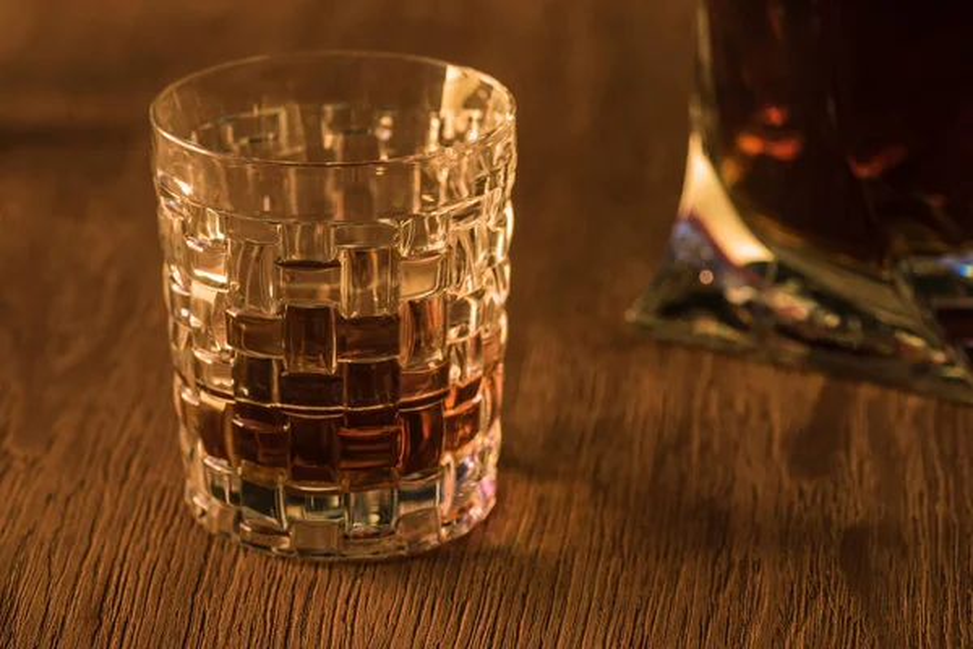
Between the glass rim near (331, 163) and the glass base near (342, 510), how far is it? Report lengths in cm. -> 7.9
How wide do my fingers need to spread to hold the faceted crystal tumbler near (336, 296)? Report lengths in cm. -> 7.7
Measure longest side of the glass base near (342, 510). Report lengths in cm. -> 6.9
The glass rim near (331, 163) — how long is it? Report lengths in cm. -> 8.3
